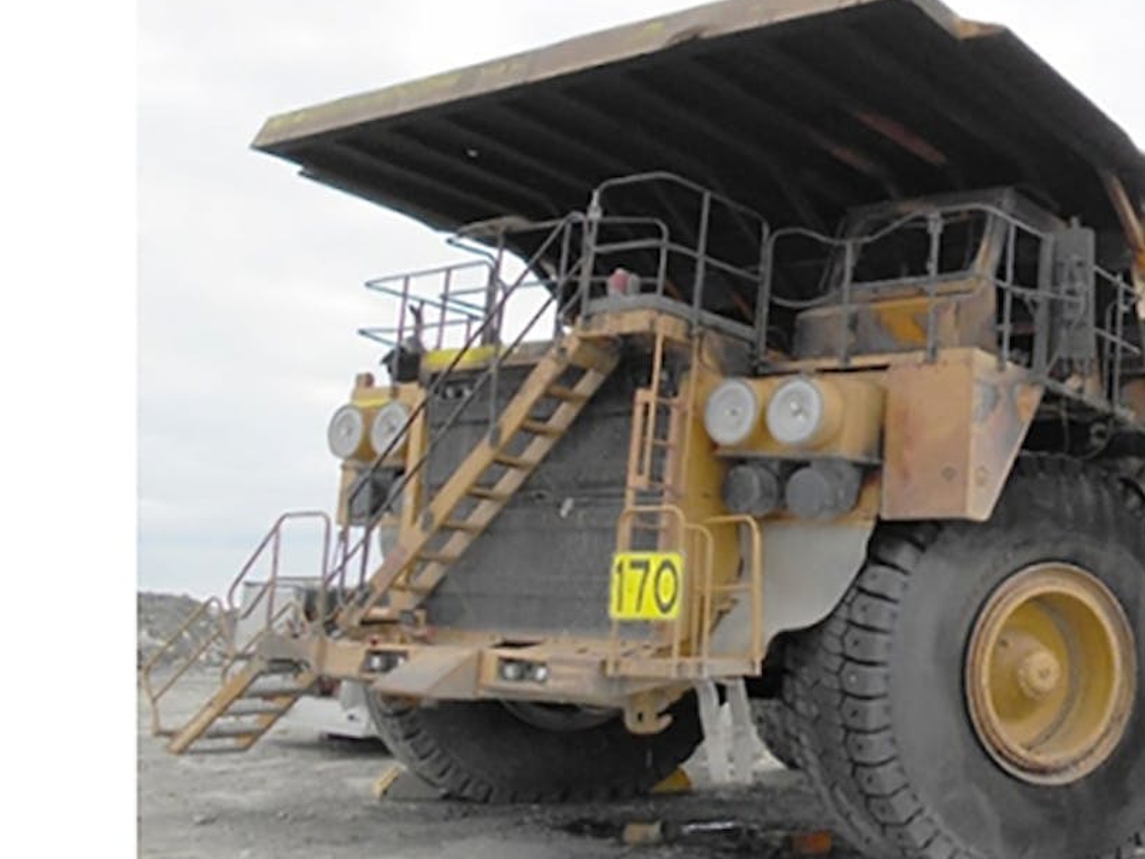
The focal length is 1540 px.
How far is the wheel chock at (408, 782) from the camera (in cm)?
750.8
